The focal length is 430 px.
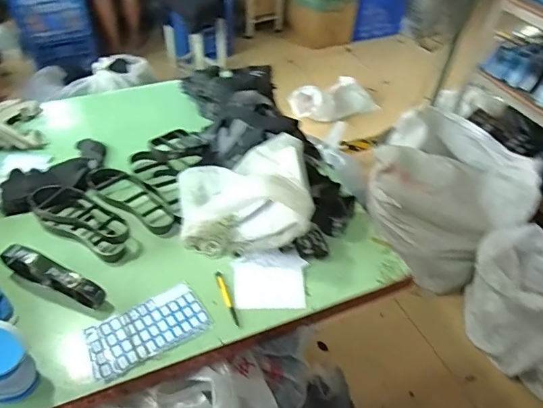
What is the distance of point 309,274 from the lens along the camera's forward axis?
1002mm

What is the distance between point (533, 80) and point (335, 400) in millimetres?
1337

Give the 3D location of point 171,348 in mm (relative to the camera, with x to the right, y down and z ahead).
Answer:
(-199, 289, 864)

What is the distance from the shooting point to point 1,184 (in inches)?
44.45

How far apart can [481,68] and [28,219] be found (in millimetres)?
1698

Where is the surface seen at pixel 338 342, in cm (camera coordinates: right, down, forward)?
(25.7, 53.6, 167.4)

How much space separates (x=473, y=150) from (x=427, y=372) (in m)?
0.90

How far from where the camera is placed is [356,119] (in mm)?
2739

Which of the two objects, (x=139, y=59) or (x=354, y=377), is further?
(x=139, y=59)

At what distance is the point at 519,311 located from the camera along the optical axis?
151.7 cm

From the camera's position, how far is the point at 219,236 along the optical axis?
104.5cm

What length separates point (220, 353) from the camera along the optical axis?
881 millimetres

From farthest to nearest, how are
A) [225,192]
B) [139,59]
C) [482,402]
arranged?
[139,59]
[482,402]
[225,192]

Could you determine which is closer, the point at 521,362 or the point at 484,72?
the point at 521,362

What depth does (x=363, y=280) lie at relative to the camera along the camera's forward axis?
38.68 inches

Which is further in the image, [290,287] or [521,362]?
[521,362]

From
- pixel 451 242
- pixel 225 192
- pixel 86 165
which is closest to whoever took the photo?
pixel 225 192

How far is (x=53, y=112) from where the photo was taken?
142.1cm

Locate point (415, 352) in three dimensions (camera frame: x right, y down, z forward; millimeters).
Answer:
(549, 570, 1657)

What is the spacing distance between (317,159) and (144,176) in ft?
1.65

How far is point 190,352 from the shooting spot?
863 millimetres

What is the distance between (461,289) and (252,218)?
1188 mm

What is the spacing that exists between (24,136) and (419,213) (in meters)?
1.41
